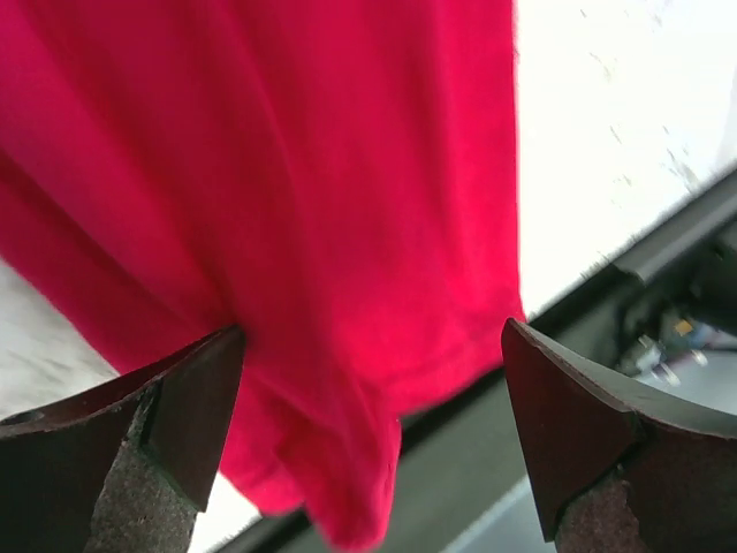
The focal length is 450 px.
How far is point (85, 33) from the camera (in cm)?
11.0
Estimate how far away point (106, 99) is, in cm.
11.7
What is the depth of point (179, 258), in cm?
13.9
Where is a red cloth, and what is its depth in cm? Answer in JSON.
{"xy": [290, 169], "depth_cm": 14.9}
